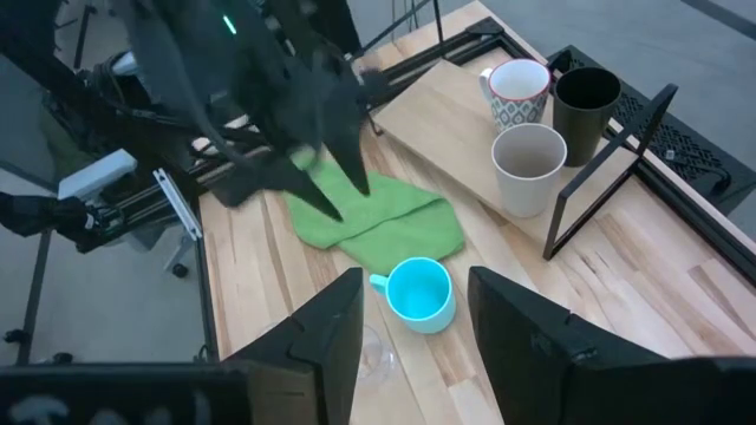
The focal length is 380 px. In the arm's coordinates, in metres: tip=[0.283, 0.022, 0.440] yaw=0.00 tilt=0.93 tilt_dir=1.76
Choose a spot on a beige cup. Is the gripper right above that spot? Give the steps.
Beige cup: at (528, 151)
Where the gripper would land: (476, 410)
Offset right in the picture ≈ 0.111 m
Offset up in the picture ≈ 0.295 m
Picture right, in the arm's axes = (cos(yaw), sin(yaw)) = (cos(0.00), sin(0.00)) = (1.000, 0.000)
Picture up, in the arm's axes = (-sin(yaw), cos(yaw)) = (0.000, 1.000)
Move = offset right × picture right + offset up × picture up = 0.111 × (1.000, 0.000) + 0.295 × (0.000, 1.000) = (0.111, 0.295) m
Target = tip + move = (0.283, 0.022) + (0.111, 0.295) = (0.394, 0.317) m
Distance to move = √(0.111² + 0.295²) = 0.315 m
Lined up (within 0.02 m)? 0.315 ≥ 0.02, so no
